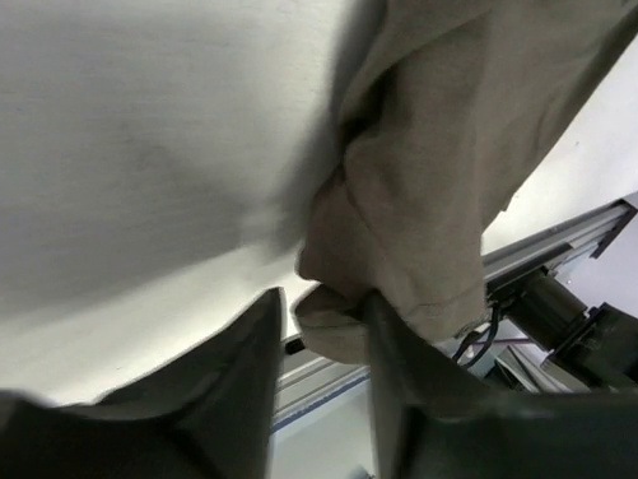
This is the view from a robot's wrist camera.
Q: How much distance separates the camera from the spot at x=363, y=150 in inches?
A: 5.7 inches
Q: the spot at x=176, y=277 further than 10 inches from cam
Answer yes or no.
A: no
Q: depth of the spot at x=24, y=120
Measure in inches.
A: 3.7 inches
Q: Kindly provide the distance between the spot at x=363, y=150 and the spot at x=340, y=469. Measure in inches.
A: 20.9 inches
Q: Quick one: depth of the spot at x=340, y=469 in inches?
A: 23.0 inches
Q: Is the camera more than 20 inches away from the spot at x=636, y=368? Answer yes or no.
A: no
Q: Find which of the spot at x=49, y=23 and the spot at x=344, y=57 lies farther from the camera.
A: the spot at x=344, y=57
